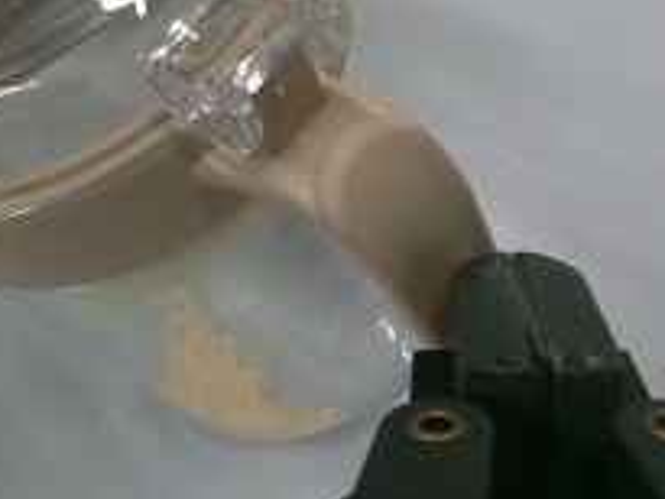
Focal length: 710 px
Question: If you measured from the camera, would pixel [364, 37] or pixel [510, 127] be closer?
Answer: Looks like pixel [510, 127].

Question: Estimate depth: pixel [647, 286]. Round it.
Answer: Around 15 centimeters.

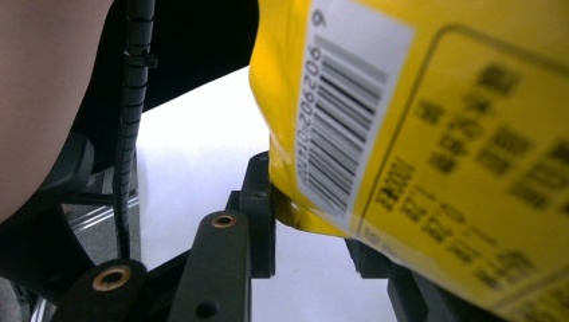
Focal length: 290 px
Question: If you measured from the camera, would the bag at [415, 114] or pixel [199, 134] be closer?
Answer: Looks like the bag at [415, 114].

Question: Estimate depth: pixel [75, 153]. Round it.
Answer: Around 26 centimeters.

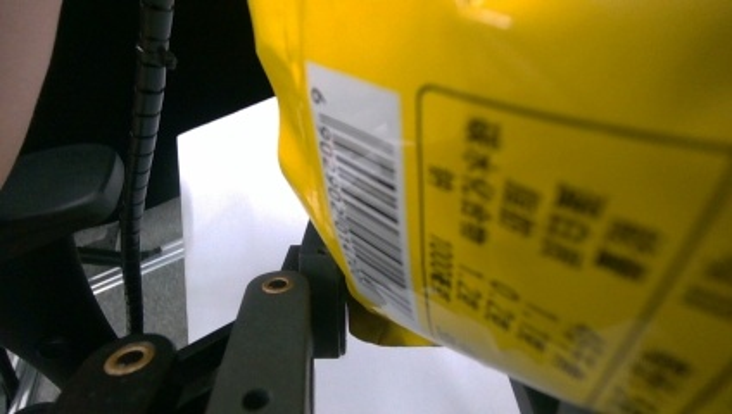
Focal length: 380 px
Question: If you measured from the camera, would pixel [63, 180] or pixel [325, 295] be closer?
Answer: Looks like pixel [325, 295].

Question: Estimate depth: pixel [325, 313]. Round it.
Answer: Around 9 centimeters.

